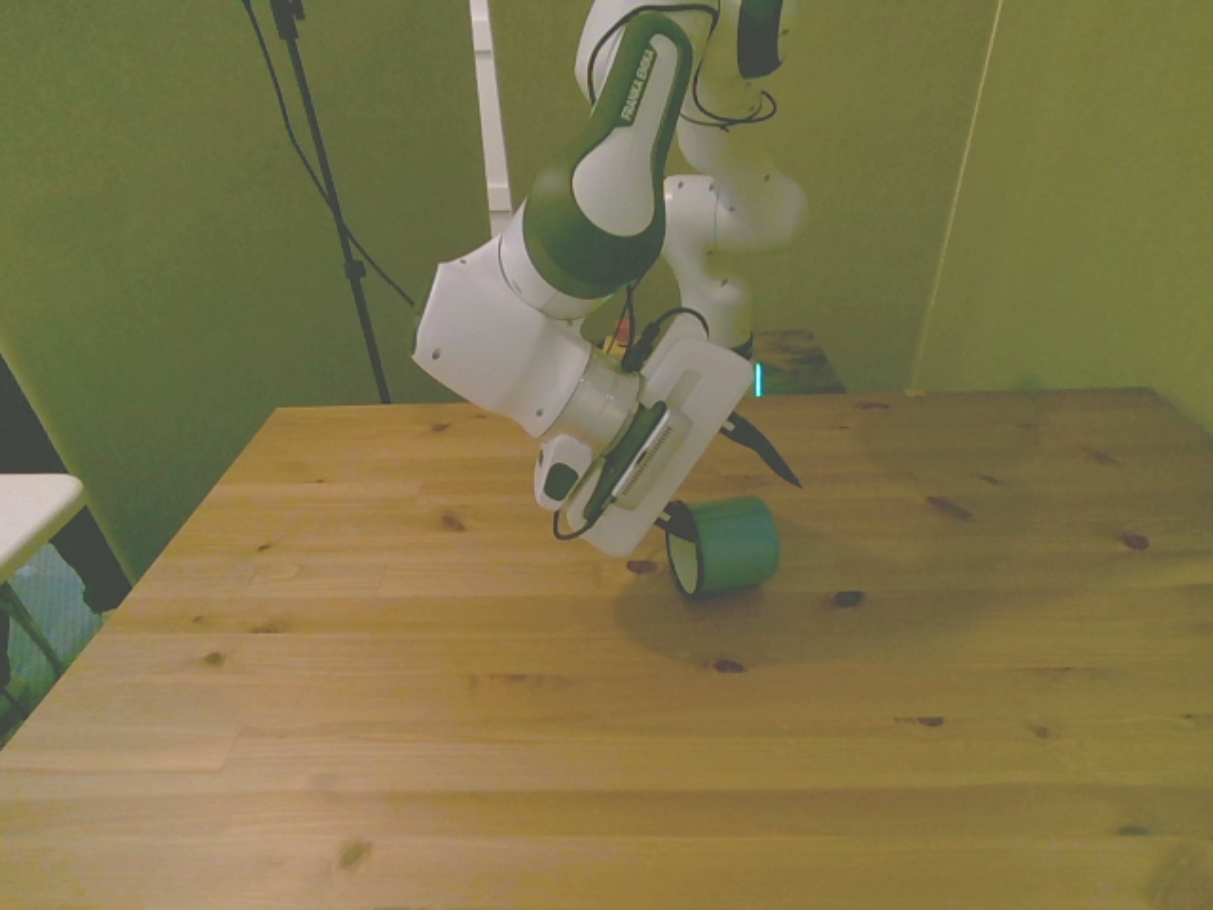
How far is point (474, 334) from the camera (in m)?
0.53
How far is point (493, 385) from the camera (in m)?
0.55
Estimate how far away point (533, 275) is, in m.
0.54
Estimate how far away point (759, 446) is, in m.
0.62
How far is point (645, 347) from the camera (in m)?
0.59
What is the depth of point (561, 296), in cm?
54.4
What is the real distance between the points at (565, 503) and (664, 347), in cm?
14.8
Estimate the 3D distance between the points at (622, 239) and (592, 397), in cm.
12.1
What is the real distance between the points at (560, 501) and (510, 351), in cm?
13.0
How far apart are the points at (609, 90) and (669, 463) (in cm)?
28.5
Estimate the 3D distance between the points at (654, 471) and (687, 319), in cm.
12.5
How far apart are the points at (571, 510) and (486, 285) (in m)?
0.19
